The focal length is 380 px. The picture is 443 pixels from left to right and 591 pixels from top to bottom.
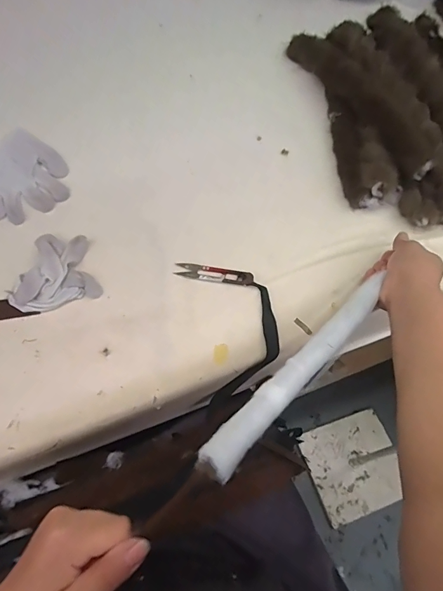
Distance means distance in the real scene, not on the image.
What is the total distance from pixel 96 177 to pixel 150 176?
8.1 cm

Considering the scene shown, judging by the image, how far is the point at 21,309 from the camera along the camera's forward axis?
458 millimetres

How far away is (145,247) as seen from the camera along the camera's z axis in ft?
1.670

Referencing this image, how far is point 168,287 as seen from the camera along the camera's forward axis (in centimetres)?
48.1

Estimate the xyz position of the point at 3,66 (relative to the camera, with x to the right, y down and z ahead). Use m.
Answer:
(-0.507, -0.532, 0.882)

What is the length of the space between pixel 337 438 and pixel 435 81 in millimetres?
924

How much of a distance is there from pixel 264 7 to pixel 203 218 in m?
0.622

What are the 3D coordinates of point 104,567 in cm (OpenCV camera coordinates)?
(-7.6, 17.8, 24.8)

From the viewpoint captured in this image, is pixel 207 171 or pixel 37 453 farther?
pixel 207 171

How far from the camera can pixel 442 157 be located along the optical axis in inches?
20.27

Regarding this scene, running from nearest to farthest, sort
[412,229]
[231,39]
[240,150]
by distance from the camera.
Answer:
[412,229]
[240,150]
[231,39]

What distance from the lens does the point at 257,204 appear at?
55.4 centimetres

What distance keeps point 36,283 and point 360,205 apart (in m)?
0.446

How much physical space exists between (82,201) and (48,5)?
72.0 cm

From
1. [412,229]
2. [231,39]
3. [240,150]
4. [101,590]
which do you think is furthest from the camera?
[231,39]

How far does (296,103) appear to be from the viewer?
66.3cm

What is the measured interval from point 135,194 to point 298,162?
0.260 m

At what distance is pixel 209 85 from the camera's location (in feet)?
2.269

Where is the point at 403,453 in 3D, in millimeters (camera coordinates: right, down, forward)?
(140, 121, 291)

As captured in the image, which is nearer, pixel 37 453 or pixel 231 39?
pixel 37 453

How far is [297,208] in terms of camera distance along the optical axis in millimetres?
559

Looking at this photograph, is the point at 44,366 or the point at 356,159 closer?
the point at 44,366

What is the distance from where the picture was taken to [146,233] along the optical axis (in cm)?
52.1
